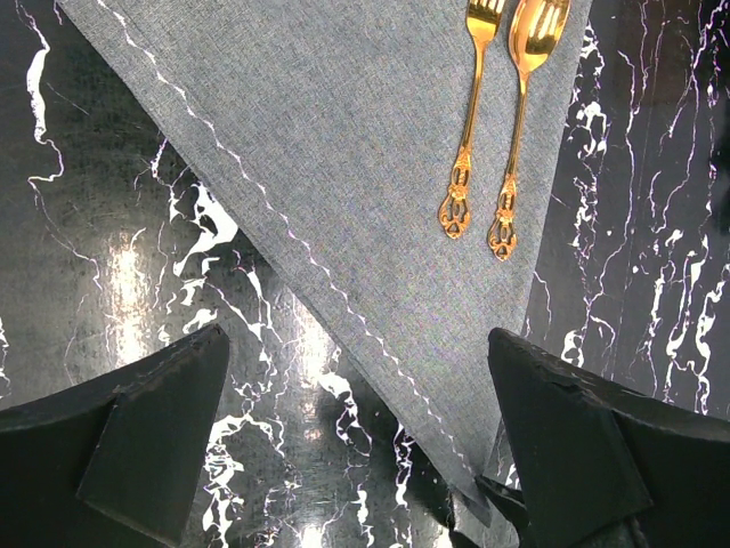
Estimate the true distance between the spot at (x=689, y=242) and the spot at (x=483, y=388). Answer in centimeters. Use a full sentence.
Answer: The distance of the spot at (x=689, y=242) from the spot at (x=483, y=388) is about 25.2 centimeters.
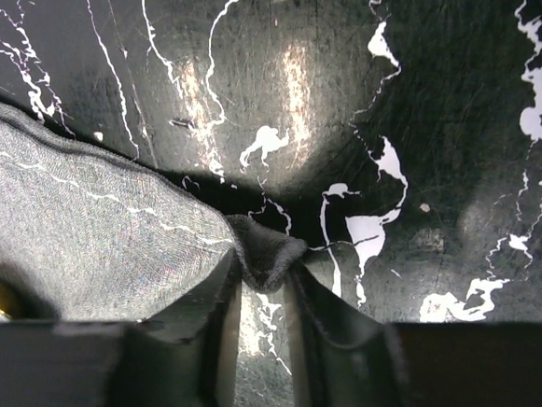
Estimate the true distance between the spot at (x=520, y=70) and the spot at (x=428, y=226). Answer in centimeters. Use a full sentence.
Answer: The distance of the spot at (x=520, y=70) from the spot at (x=428, y=226) is about 5.1 centimeters.
